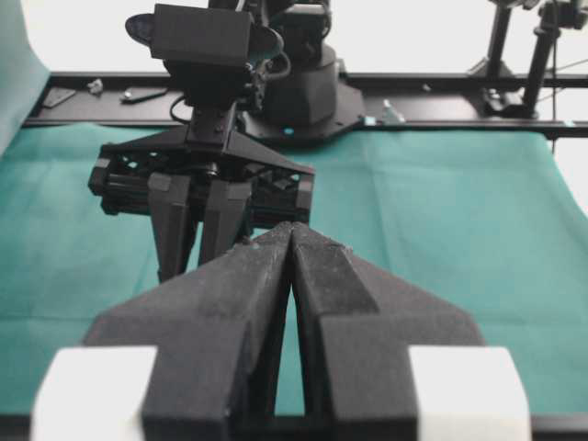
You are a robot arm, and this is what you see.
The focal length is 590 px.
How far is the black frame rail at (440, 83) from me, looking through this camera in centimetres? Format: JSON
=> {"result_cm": 80.7}
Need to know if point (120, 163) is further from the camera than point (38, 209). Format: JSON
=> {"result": false}
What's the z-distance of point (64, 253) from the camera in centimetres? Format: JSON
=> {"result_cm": 52.2}
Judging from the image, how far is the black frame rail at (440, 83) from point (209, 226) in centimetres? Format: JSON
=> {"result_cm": 59.7}
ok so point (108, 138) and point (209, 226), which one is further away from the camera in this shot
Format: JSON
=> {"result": "point (108, 138)"}
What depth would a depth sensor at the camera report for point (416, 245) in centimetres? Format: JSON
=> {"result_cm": 54.3}
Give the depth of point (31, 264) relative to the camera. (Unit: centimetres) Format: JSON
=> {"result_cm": 51.0}
